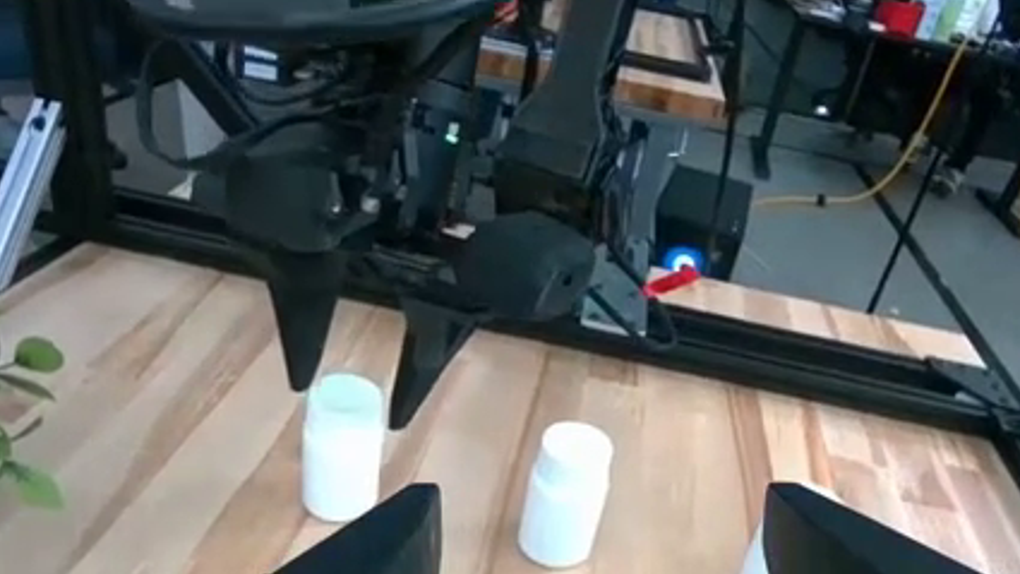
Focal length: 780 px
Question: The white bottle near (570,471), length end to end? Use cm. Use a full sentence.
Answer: Measured along its longest side, the white bottle near (570,471) is about 7.8 cm.

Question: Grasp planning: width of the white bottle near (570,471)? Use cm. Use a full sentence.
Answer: The breadth of the white bottle near (570,471) is about 3.9 cm.

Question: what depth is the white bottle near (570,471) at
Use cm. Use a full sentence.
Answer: The distance between the camera and the white bottle near (570,471) comes out to 37.9 cm.

